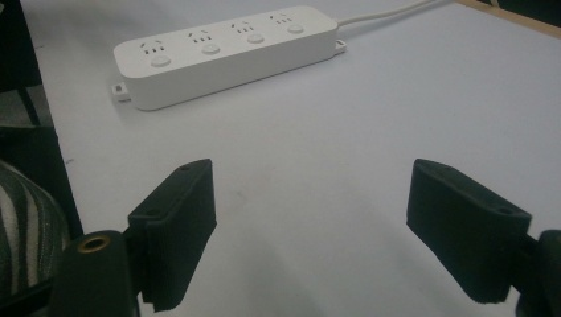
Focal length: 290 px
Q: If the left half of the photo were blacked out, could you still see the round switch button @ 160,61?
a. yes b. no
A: b
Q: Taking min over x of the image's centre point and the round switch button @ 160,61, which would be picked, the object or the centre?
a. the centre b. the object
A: b
